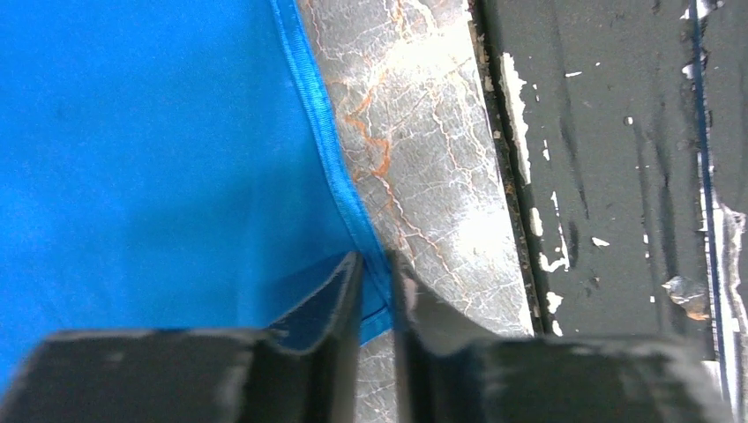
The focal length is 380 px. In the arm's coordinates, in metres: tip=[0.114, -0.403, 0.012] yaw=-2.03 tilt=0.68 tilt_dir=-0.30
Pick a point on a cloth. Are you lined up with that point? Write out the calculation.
Cloth: pixel (177, 193)
Spot straight below the gripper: (375, 259)
Error right in the image ≈ -0.079 m
Error up in the image ≈ 0.026 m
Image right, in the arm's axes = (cos(yaw), sin(yaw)) = (cos(-2.03), sin(-2.03)) = (-0.443, -0.896)
Image up, in the arm's axes = (-sin(yaw), cos(yaw)) = (0.896, -0.443)
Move = error right × image right + error up × image up = -0.079 × (-0.443, -0.896) + 0.026 × (0.896, -0.443) = (0.058, 0.059) m
Target = tip + move = (0.114, -0.403) + (0.058, 0.059) = (0.172, -0.344) m
Length of the move = √(0.058² + 0.059²) = 0.083 m
Lined up (within 0.02 m)? 0.083 ≥ 0.02, so no
